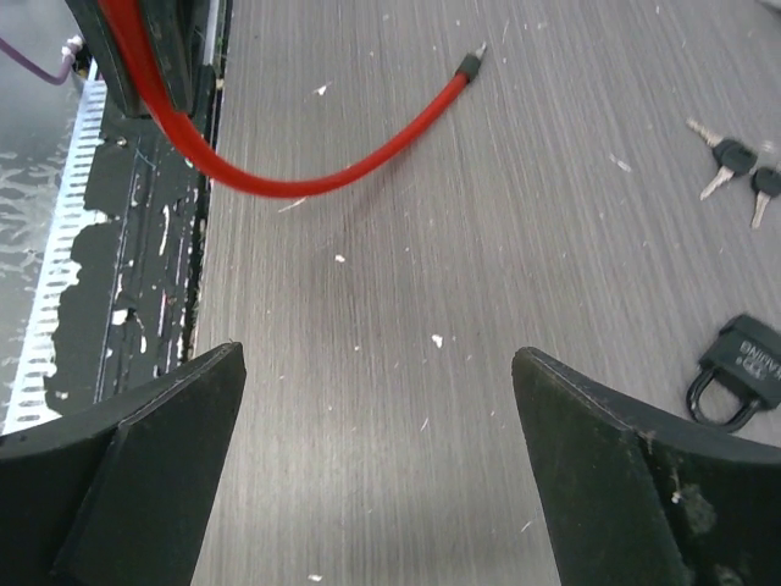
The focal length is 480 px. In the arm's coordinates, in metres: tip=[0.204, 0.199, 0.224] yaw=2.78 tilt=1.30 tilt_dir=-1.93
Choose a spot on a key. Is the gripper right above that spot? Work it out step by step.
Key: at (765, 182)
Where the gripper would land: (374, 445)
Offset right in the picture ≈ 0.341 m
Offset up in the picture ≈ 0.221 m
Picture right, in the arm's axes = (cos(yaw), sin(yaw)) = (cos(2.78), sin(2.78)) = (-0.935, 0.354)
Picture up, in the arm's axes = (-sin(yaw), cos(yaw)) = (-0.354, -0.935)
Move = offset right · picture right + offset up · picture up = 0.341 · (-0.935, 0.354) + 0.221 · (-0.354, -0.935) = (-0.397, -0.086) m
Target = tip + move = (0.204, 0.199) + (-0.397, -0.086) = (-0.193, 0.113) m
Length of the move = √((-0.397)² + (-0.086)²) = 0.406 m
Lined up (within 0.02 m)? 0.406 ≥ 0.02, so no
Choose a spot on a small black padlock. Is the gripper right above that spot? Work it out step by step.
Small black padlock: at (741, 360)
Where the gripper would land: (374, 445)
Offset right in the picture ≈ 0.260 m
Offset up in the picture ≈ 0.055 m
Picture right, in the arm's axes = (cos(yaw), sin(yaw)) = (cos(2.78), sin(2.78)) = (-0.935, 0.354)
Picture up, in the arm's axes = (-sin(yaw), cos(yaw)) = (-0.354, -0.935)
Move = offset right · picture right + offset up · picture up = 0.260 · (-0.935, 0.354) + 0.055 · (-0.354, -0.935) = (-0.263, 0.041) m
Target = tip + move = (0.204, 0.199) + (-0.263, 0.041) = (-0.059, 0.240) m
Length of the move = √((-0.263)² + 0.041²) = 0.266 m
Lined up (within 0.02 m)? 0.266 ≥ 0.02, so no
